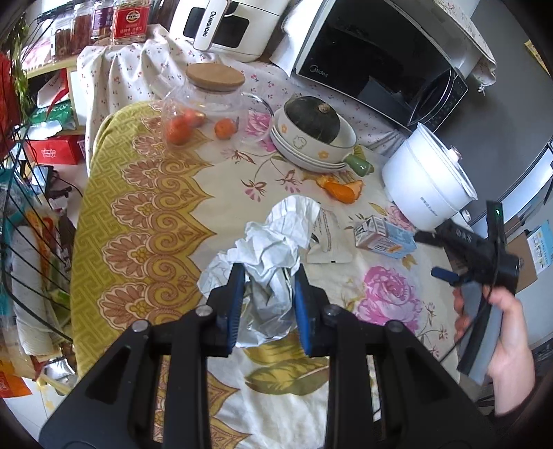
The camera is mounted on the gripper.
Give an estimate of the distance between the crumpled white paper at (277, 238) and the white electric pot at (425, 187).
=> roughly 40.2 centimetres
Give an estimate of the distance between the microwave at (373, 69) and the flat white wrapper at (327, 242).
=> roughly 36.6 centimetres
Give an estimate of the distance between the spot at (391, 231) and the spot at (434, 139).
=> roughly 30.5 centimetres
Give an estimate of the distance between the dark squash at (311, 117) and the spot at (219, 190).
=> roughly 18.7 centimetres
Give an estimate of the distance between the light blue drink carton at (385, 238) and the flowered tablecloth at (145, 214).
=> roughly 33.7 centimetres
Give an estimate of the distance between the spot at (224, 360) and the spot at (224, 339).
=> roughly 15.1 centimetres
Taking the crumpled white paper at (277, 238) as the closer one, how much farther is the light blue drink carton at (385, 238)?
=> roughly 17.0 centimetres
